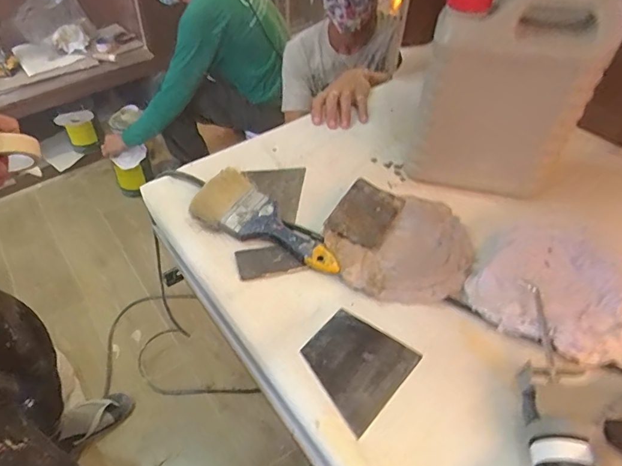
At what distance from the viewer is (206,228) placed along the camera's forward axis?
0.592 metres

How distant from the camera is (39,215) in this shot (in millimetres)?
1585

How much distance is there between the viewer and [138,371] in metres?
1.227

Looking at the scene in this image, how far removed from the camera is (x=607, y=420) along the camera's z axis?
0.415 m

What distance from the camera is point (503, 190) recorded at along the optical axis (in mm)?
649

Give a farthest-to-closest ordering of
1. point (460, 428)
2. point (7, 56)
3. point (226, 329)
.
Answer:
1. point (7, 56)
2. point (226, 329)
3. point (460, 428)

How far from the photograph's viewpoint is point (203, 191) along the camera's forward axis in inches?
24.38

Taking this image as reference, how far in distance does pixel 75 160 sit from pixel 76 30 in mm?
476

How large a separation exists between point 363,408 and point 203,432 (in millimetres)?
860

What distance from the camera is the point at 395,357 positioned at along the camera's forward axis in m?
0.480

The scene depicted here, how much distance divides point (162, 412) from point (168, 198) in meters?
0.789

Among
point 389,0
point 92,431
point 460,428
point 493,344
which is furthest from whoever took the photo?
point 389,0

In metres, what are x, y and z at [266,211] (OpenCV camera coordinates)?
(-0.059, -0.027, 0.585)

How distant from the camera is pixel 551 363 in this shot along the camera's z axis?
1.462 ft

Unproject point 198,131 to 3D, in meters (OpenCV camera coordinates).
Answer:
(-0.395, -0.352, 1.558)

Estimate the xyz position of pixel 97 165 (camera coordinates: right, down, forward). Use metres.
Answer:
(-0.841, -0.270, 1.699)

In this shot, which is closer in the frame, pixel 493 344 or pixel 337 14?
pixel 493 344

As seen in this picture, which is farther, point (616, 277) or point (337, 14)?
point (337, 14)

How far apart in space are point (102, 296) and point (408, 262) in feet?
3.765

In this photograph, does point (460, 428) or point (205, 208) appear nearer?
point (460, 428)

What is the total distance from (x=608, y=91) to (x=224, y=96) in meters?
1.101

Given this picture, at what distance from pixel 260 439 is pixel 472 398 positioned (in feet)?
2.707

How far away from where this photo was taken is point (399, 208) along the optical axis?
0.596 metres
